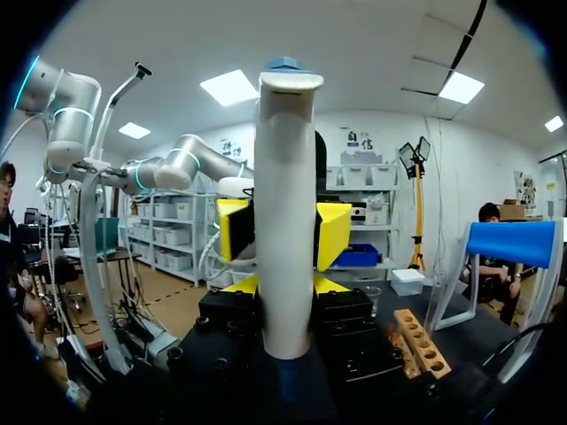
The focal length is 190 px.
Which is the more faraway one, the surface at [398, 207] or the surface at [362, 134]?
the surface at [362, 134]
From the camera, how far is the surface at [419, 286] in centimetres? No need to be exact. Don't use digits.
fifty centimetres
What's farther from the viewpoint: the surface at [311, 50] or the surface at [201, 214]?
the surface at [201, 214]
